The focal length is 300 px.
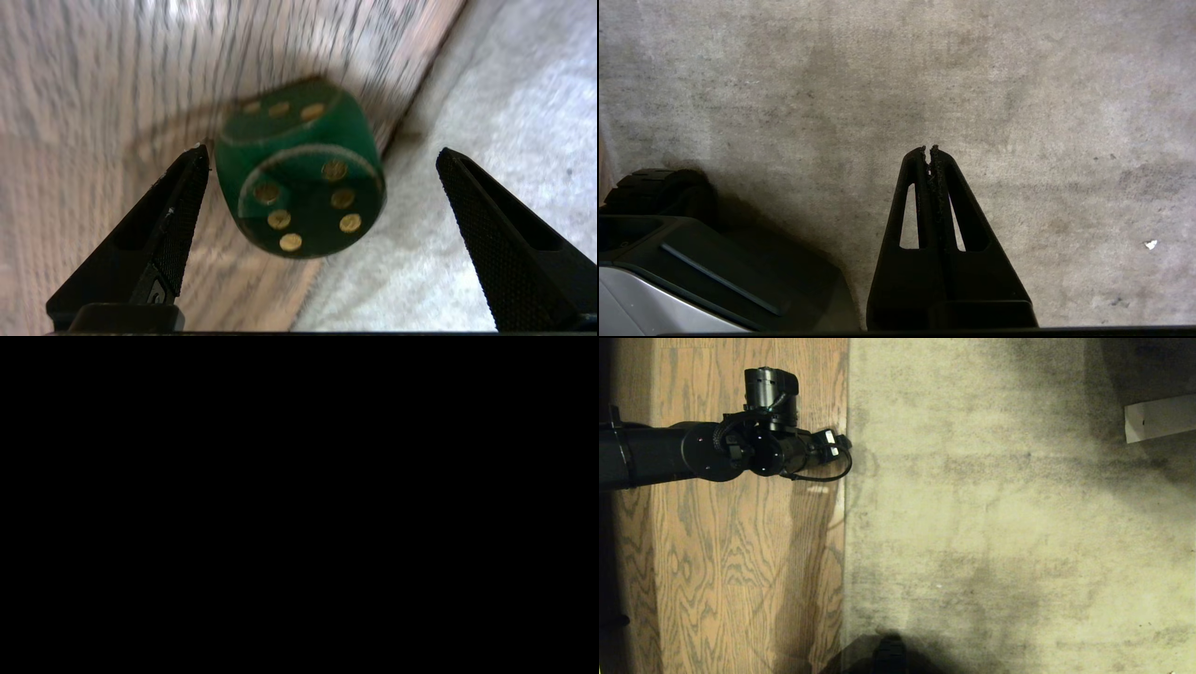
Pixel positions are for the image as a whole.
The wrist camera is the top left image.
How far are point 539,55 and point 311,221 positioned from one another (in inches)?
4.93

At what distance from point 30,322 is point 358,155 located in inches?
9.97

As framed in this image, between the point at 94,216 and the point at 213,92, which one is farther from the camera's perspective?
the point at 94,216

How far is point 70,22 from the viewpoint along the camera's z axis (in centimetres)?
11.3

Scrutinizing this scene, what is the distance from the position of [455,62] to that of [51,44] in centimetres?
16.4

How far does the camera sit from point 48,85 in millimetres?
124

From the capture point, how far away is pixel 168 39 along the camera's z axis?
121 millimetres

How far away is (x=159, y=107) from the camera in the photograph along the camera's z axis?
13.6 cm

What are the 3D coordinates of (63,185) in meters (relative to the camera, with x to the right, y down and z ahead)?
(-0.117, 0.007, 0.151)

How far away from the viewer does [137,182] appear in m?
0.156

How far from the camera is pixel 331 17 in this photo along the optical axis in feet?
0.394

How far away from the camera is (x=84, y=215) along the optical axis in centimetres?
16.3

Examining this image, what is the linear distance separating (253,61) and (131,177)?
3.38 inches

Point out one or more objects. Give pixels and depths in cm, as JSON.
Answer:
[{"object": "carpet", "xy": [490, 93], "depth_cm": 14.1}, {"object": "green die", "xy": [299, 182], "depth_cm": 9.2}, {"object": "wood floor", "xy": [93, 93], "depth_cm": 12.9}]

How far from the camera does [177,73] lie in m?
0.128

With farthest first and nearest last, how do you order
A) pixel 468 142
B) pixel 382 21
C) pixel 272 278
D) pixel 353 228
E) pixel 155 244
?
pixel 272 278
pixel 468 142
pixel 382 21
pixel 353 228
pixel 155 244

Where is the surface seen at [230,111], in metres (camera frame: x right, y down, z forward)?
(-0.031, -0.027, 0.140)

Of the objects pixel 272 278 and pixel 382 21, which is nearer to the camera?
pixel 382 21
